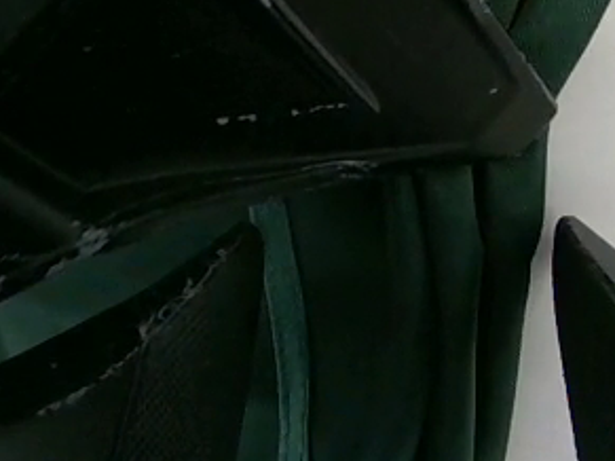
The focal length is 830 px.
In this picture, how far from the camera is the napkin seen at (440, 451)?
About 16.1 centimeters.
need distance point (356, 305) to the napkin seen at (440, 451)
About 3.2 centimeters.
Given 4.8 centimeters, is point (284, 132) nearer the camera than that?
Nope.
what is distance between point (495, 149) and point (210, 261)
About 4.8 centimeters.
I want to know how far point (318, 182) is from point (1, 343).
About 12.1 centimeters.
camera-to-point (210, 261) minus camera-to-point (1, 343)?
About -8.0 centimeters.
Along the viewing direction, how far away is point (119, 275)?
About 19.0 centimeters.
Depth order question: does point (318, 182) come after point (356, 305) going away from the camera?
Nope.
